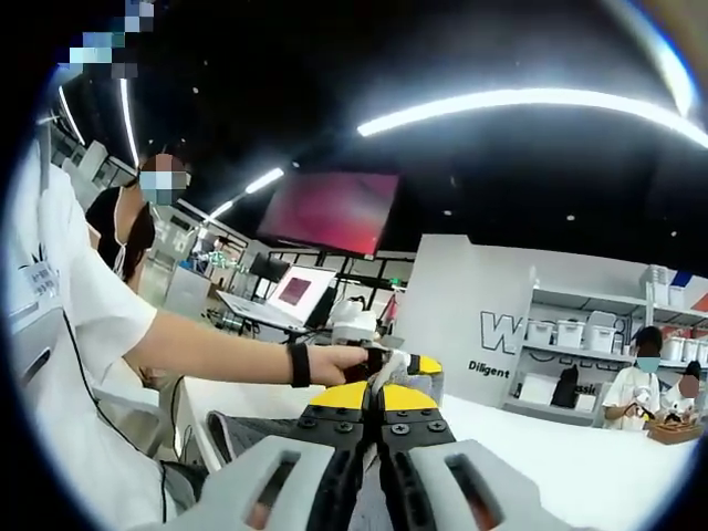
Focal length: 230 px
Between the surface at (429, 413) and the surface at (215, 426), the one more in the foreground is the surface at (429, 413).
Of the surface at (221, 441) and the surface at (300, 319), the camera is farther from the surface at (300, 319).
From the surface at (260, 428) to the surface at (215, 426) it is 73 mm.
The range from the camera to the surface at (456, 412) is 666 mm.
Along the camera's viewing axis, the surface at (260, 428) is 246 mm out.
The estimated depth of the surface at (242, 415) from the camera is 262 mm.
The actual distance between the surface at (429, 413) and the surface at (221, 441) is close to 246 mm.
